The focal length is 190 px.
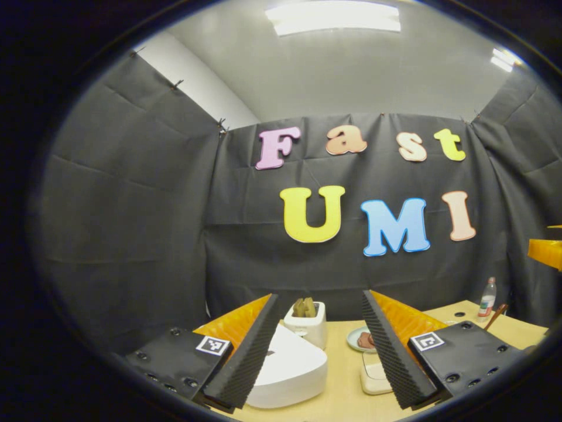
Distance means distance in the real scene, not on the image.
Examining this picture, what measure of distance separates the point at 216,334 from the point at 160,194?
1025mm

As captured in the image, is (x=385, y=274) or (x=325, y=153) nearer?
(x=385, y=274)

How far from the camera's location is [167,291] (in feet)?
2.606

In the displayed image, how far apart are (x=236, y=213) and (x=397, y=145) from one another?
1.060m

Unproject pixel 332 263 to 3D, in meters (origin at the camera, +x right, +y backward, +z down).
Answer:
(0.239, -0.840, 0.288)

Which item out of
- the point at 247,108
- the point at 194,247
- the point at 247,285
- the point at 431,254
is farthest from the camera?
the point at 247,108

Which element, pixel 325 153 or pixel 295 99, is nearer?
pixel 325 153

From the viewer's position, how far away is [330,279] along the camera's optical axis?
821 millimetres

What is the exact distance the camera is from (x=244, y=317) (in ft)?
0.349

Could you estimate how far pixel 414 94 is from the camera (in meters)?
1.487

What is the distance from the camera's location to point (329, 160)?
0.992 meters

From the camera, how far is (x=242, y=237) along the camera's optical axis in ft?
3.406

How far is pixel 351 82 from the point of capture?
1748mm

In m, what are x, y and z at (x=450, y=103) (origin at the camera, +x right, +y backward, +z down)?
(2.140, -1.287, -1.717)

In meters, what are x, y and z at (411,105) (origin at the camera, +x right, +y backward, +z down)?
(1.695, -1.708, -1.699)

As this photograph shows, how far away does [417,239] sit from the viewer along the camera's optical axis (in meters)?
0.705

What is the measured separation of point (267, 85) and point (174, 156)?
6.601 ft

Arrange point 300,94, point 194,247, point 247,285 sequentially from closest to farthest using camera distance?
point 247,285 < point 194,247 < point 300,94

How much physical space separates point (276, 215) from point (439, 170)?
980 millimetres

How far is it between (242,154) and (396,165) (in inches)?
38.83

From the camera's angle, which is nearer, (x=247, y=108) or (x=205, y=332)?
(x=205, y=332)

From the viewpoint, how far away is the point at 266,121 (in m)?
2.936

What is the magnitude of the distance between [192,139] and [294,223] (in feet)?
3.035
